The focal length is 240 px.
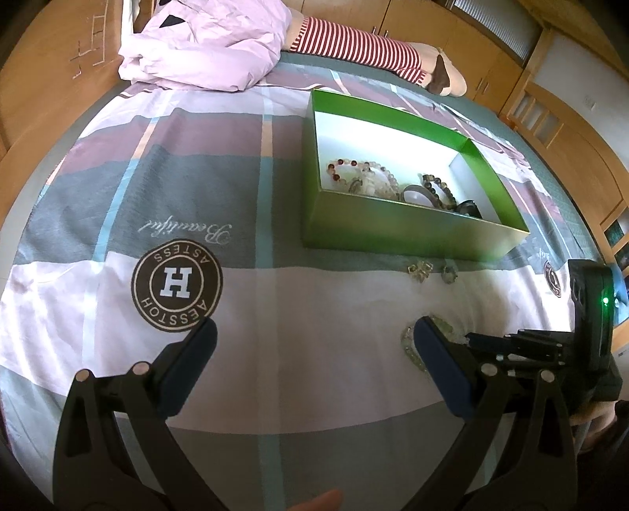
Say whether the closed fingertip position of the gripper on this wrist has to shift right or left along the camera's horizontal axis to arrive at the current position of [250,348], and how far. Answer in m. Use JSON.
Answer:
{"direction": "left", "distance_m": 0.046}

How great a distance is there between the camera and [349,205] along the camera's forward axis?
0.566 ft

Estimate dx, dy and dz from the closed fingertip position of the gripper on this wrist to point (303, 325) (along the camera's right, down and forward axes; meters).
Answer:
(-0.008, 0.022, 0.047)

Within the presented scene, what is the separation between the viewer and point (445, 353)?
7.5 cm

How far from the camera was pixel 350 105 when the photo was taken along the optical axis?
0.937 ft

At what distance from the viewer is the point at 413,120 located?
30.1cm

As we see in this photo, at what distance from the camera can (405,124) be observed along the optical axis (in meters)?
0.306

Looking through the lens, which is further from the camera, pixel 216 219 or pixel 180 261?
pixel 216 219

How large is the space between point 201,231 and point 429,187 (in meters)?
0.295

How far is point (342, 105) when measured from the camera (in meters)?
0.285

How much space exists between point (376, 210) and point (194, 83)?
1.364 feet

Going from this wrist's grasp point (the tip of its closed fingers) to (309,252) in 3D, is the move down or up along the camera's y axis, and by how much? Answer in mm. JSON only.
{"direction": "up", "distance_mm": 33}

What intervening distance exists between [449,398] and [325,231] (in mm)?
154

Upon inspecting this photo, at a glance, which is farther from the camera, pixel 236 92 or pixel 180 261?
pixel 236 92

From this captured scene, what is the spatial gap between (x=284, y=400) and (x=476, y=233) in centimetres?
23.1

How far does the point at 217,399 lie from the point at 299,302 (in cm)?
9.8

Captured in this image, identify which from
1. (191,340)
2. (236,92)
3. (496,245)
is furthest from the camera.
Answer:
(236,92)

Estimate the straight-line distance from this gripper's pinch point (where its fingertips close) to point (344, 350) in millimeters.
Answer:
64

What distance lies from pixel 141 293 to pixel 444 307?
0.276m

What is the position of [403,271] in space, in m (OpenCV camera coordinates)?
(0.088, 0.021, 0.226)

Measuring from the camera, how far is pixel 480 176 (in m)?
0.298

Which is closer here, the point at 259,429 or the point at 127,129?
the point at 259,429

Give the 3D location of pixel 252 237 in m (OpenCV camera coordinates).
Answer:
(-0.055, -0.011, 0.211)

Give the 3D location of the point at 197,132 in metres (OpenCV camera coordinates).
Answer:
(-0.163, -0.165, 0.282)

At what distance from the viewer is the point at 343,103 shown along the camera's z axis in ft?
0.927

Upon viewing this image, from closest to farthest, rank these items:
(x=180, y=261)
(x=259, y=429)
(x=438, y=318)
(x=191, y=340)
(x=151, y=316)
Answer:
(x=191, y=340) → (x=259, y=429) → (x=151, y=316) → (x=180, y=261) → (x=438, y=318)

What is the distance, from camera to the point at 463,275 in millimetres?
241
